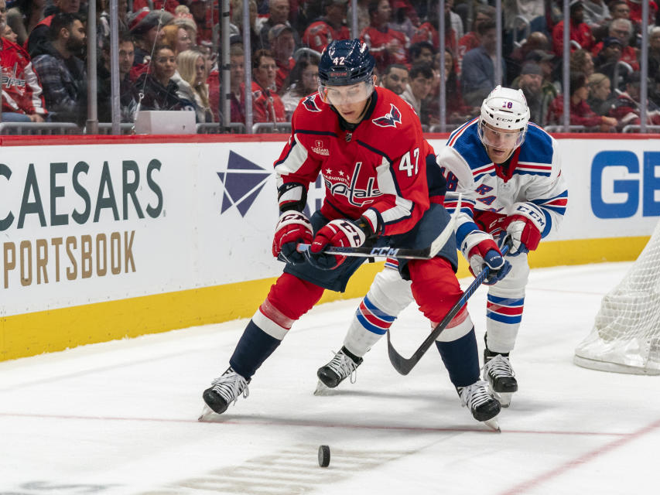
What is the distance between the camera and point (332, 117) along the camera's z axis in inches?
251

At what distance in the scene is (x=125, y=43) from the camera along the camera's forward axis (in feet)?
34.1

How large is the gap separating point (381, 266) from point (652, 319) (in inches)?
188

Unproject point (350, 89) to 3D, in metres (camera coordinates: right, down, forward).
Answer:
(0.06, -0.47, 6.11)

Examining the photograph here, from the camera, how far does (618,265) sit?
15.6 m

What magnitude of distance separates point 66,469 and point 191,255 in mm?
4895

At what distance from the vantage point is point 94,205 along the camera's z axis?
929 cm

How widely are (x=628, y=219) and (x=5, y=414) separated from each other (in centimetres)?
988

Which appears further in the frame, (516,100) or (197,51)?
(197,51)

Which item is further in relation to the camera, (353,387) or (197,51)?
(197,51)

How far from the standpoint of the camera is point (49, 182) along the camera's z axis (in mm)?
8877

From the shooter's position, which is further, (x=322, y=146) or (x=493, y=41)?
(x=493, y=41)

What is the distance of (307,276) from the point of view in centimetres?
653

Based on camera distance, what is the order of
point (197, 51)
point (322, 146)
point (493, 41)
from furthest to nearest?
1. point (493, 41)
2. point (197, 51)
3. point (322, 146)

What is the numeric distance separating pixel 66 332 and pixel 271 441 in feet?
10.2

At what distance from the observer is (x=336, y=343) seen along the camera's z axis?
9.63m

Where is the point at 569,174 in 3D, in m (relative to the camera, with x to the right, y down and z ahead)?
(1.76, -0.54, 15.24)

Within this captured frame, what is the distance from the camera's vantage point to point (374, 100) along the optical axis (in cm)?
631

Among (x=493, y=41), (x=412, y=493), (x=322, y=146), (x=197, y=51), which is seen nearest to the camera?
(x=412, y=493)

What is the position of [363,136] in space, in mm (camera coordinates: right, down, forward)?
(100, -335, 6245)

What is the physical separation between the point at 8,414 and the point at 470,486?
217 cm

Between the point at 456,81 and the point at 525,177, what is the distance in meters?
7.77

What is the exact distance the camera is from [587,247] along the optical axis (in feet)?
51.8
